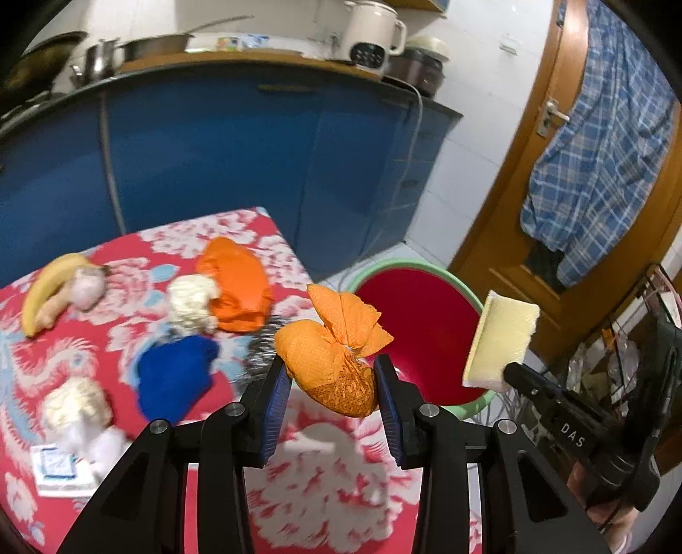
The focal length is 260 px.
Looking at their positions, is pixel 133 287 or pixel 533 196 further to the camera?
pixel 533 196

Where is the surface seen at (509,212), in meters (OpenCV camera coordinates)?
(0.729, -0.333, 0.892)

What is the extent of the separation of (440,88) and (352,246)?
885 mm

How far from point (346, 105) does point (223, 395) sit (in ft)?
2.221

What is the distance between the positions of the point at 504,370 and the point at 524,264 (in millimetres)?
1050

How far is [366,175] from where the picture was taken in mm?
811

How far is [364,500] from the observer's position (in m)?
0.159

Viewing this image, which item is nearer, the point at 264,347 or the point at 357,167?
the point at 264,347

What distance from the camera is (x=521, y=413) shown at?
0.743 meters

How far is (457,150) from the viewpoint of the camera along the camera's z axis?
3.240ft

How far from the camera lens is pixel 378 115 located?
64.3cm

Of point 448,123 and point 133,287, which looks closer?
point 133,287

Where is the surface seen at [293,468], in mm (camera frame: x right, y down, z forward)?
(-32, 137, 170)

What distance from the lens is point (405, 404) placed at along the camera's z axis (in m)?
0.080

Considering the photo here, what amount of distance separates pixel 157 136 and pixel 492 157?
3.907ft

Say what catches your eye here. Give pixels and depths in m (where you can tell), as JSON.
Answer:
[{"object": "red floral tablecloth", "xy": [324, 482], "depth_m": 0.166}, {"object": "banana", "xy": [47, 289]}, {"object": "orange cloth", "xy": [237, 283], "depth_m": 0.242}, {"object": "crumpled orange napkin", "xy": [337, 354], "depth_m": 0.112}, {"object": "blue cloth", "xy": [175, 375], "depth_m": 0.172}, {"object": "sponge", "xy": [501, 339], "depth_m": 0.199}]

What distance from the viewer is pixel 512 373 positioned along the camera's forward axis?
0.175 metres

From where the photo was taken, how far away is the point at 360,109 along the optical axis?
1.925ft
